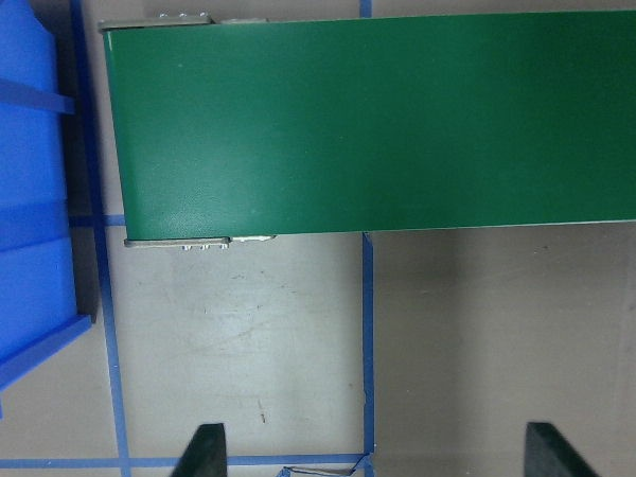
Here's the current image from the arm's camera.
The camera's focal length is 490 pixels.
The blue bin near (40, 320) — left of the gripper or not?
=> Yes.
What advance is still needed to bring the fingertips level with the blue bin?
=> 227 millimetres.
